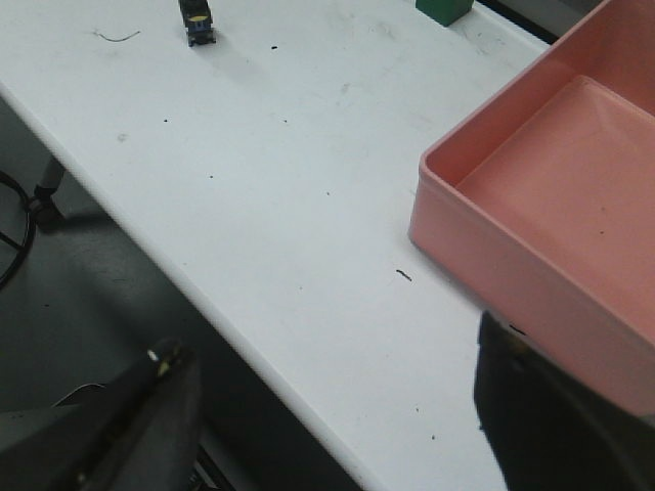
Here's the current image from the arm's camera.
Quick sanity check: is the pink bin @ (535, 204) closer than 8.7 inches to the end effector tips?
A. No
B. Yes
A.
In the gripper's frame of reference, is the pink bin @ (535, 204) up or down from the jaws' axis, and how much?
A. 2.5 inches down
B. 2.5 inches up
A.
